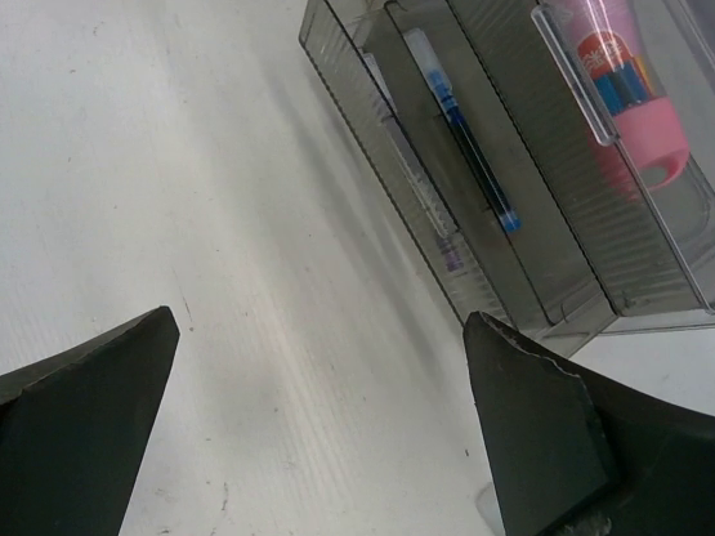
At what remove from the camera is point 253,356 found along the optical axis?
0.32 m

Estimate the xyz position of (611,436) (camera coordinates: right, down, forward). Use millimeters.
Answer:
(36, 24, 72)

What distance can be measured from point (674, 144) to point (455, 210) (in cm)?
13.7

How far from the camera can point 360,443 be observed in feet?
1.07

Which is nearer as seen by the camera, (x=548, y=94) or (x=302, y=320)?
(x=548, y=94)

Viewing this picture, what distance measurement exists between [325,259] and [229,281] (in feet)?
0.21

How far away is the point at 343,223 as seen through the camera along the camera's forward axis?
13.90 inches

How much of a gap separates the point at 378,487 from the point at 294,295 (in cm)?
13.5

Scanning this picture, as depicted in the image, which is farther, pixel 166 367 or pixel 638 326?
pixel 638 326

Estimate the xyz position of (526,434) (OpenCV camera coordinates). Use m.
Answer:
(0.034, 0.034, 0.104)

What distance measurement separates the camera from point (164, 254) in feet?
1.02

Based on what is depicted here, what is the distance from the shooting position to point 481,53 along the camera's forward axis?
0.938ft

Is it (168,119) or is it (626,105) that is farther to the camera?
(168,119)

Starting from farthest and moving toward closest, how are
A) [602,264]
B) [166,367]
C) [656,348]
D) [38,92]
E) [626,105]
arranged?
1. [656,348]
2. [38,92]
3. [602,264]
4. [626,105]
5. [166,367]

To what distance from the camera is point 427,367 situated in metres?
0.35

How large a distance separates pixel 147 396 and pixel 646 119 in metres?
0.25

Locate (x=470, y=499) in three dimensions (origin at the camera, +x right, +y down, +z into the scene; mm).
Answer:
(76, 156, 341)

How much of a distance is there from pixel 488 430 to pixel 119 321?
0.24 metres

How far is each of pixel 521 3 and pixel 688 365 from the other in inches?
13.06

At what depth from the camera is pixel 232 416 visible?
1.001 feet

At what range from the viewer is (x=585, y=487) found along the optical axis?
0.08m

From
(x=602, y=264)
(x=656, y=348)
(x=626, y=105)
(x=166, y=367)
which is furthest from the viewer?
(x=656, y=348)

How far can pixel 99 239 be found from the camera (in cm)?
30.2
